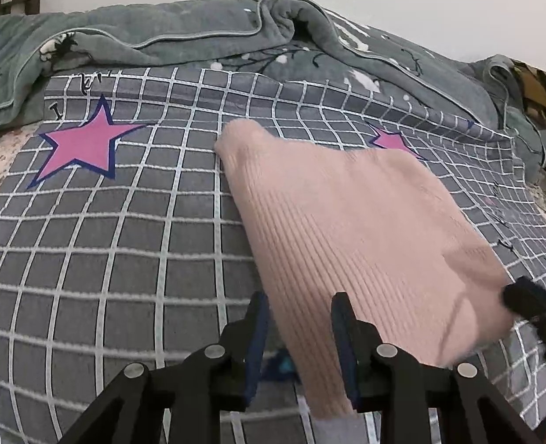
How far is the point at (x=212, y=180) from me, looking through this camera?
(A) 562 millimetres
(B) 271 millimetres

(B)

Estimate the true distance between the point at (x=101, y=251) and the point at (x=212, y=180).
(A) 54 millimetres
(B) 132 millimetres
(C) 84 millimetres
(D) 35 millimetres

(B)

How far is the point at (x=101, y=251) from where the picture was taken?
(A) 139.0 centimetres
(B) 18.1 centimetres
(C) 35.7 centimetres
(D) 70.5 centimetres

(B)

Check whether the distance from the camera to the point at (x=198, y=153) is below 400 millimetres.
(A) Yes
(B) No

(A)

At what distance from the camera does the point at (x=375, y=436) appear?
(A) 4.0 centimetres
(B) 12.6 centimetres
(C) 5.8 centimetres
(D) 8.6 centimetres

(B)

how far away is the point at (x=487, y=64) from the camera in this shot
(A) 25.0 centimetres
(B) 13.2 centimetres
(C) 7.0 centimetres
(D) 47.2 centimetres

(D)

